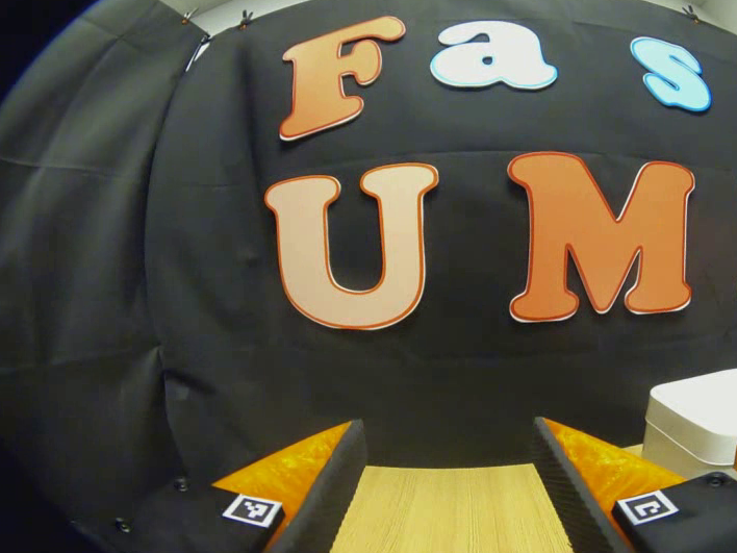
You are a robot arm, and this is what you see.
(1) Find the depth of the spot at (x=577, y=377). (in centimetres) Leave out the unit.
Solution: 46.8
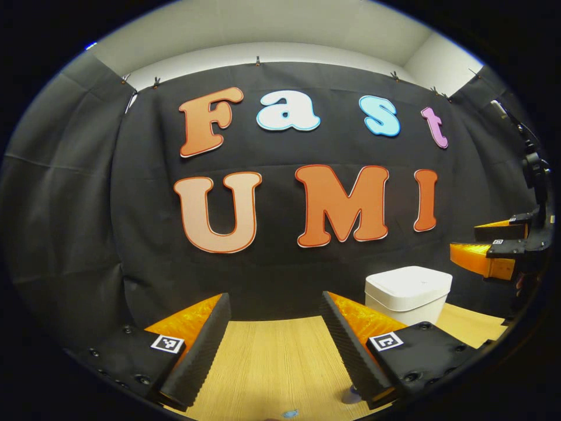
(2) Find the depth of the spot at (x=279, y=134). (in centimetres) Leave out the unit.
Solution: 43.9
